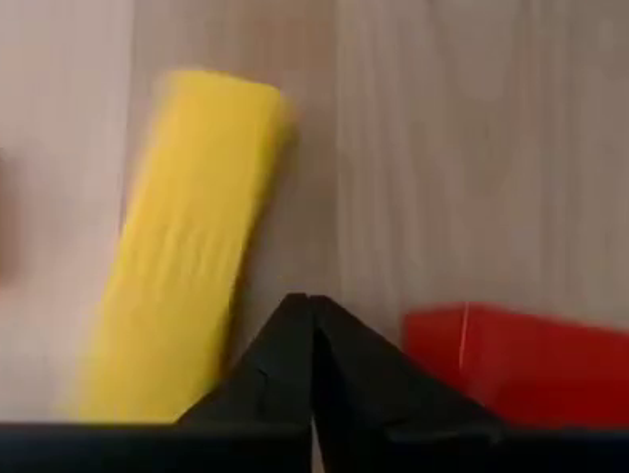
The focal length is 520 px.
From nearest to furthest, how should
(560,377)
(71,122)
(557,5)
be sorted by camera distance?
(560,377) → (71,122) → (557,5)

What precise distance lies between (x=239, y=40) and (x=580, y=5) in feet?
0.276

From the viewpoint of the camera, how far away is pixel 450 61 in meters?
0.127

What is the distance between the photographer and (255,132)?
4.02 inches

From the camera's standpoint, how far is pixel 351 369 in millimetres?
74

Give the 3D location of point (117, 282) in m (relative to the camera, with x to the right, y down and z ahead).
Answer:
(-0.038, 0.009, 0.095)

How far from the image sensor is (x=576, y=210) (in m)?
0.123

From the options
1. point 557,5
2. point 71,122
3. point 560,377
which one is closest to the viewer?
point 560,377

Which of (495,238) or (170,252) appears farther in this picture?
(495,238)

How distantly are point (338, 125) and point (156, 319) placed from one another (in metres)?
0.060

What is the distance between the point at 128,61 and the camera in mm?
116

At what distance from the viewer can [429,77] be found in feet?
0.411

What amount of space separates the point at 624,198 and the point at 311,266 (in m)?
0.074

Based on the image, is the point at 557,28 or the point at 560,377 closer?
the point at 560,377

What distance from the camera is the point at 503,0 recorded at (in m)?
0.131

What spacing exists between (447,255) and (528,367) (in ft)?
0.127

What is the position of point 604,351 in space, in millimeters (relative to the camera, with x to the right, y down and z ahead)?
(44, 18, 85)

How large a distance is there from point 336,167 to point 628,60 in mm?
77

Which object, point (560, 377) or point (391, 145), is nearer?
point (560, 377)

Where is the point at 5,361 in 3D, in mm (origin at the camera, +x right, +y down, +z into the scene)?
(-64, 26, 101)

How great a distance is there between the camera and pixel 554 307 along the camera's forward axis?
11.9 cm

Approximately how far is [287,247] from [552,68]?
7.7 centimetres

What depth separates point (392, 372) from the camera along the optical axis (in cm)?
7.3
